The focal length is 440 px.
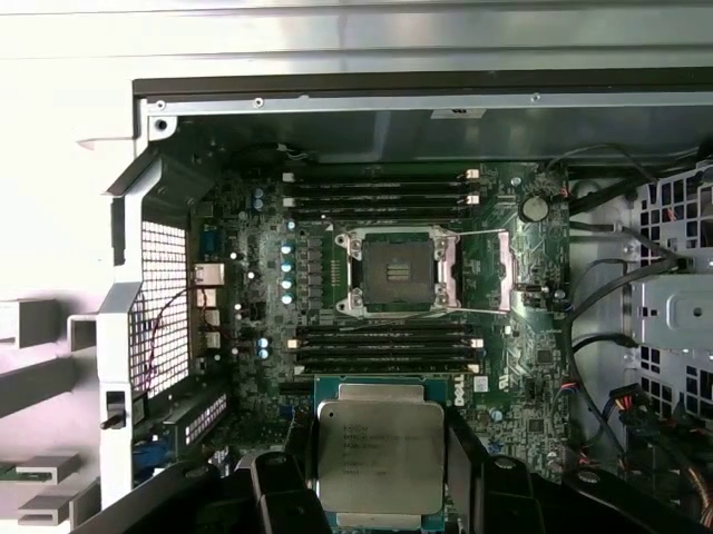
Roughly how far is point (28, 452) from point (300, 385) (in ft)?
0.846

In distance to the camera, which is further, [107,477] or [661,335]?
[661,335]

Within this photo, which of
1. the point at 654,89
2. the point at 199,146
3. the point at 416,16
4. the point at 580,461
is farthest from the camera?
the point at 416,16

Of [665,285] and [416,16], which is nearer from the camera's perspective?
[665,285]

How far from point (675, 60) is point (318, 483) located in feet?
1.498

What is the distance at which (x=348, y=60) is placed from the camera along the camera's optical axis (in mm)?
387

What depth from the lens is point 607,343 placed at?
37.6cm

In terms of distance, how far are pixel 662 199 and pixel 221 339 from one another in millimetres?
370

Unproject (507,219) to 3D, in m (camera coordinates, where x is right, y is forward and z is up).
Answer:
(0.127, 0.366, 0.046)

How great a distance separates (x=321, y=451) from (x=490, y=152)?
0.272 metres

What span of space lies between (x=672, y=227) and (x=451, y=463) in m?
0.303

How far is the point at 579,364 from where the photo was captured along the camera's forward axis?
37.6cm

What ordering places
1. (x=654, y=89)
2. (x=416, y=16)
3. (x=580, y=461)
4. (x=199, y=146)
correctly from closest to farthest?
(x=654, y=89) → (x=199, y=146) → (x=580, y=461) → (x=416, y=16)

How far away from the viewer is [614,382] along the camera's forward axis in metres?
0.376

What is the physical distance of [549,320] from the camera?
1.201 ft

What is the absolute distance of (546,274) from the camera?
1.200 ft

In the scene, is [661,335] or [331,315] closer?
[661,335]

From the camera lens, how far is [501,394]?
1.206ft

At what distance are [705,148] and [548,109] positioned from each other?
0.607ft

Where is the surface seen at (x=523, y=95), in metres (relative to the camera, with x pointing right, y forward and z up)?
(0.084, 0.218, 0.090)

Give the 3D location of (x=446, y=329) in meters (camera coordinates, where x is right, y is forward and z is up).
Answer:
(0.076, 0.365, -0.045)

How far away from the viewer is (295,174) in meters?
0.360

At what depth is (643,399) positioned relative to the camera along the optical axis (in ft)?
1.059
